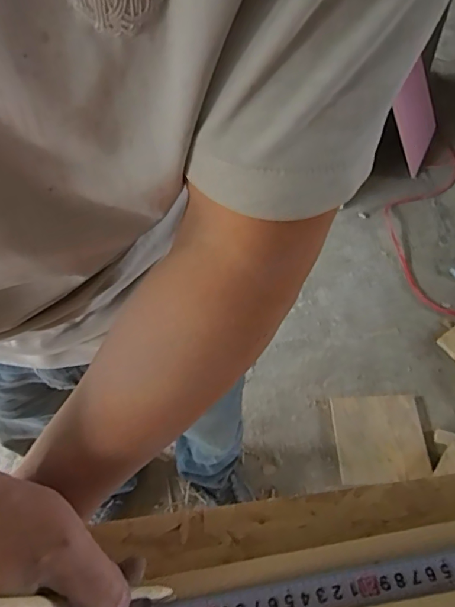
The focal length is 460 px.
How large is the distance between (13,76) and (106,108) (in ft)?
0.101

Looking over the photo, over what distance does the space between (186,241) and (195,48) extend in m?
0.089

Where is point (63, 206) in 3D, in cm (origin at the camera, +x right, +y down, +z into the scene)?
(-7.4, -4.4, 21.1)

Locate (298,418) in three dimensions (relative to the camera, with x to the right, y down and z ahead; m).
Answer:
(0.186, 0.299, 1.196)

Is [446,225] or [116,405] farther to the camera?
[446,225]

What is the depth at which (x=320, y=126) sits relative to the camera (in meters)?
0.161

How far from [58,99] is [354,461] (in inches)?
44.26

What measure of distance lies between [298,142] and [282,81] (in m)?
0.021

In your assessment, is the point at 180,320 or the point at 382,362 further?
the point at 382,362

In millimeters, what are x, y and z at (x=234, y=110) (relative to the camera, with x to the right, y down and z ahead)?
(3, -68, 162)

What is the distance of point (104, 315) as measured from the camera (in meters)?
0.348

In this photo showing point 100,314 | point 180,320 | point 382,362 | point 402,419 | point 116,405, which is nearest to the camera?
point 180,320

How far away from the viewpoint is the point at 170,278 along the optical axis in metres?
0.214

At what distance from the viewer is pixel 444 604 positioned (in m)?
0.276

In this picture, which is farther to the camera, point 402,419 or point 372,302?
point 372,302

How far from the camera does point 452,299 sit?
138.7 cm

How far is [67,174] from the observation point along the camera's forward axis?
0.647ft

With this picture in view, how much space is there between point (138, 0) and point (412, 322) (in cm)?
137.5

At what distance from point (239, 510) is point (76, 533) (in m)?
0.130

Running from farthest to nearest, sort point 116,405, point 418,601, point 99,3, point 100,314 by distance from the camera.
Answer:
point 100,314 > point 418,601 > point 116,405 > point 99,3

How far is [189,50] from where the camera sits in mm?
148

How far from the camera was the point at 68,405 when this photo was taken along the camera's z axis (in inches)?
10.81

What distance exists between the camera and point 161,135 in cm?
17.7
